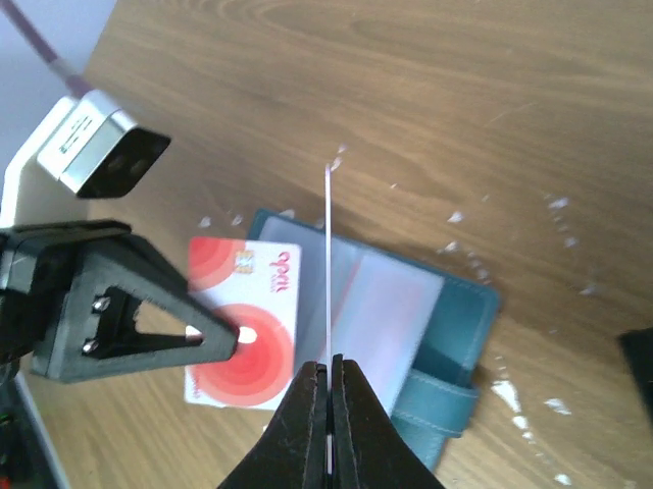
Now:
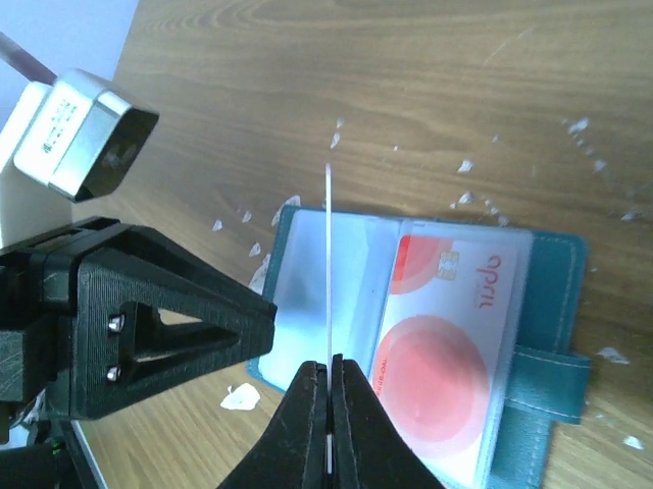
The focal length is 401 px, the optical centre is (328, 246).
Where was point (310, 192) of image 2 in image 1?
[305, 209]
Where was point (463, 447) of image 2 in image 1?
hidden
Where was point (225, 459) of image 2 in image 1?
[192, 451]
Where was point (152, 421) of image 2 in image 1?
[116, 405]
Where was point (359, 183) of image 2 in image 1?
[354, 212]
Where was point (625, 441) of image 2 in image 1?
[556, 477]
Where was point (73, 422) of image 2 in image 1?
[24, 394]
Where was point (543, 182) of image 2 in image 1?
[521, 247]
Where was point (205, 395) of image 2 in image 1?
[176, 387]
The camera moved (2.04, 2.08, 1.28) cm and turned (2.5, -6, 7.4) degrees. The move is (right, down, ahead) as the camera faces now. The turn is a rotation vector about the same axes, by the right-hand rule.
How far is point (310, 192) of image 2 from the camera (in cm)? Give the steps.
Match in image 1: (305, 209)
Lens distortion: small
With the camera's turn undone = (305, 209) rotated by (-2.5, 6, -7.4) degrees = (343, 227)
Disparity in y = 227 - 192 = 35 px
Pixels from centre = 227 - 246 = -19 px
Depth = (focal length × move down - pixels from centre × move ahead) / disparity = (401 × 2.08 - (-19) × 1.28) / 35 = (834.08 - (-24.32)) / 35 = 858.4 / 35 = 24.5 cm
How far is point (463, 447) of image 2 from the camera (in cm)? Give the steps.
Match in image 1: hidden, so can't triangulate
Depth ≈ 14.0 cm
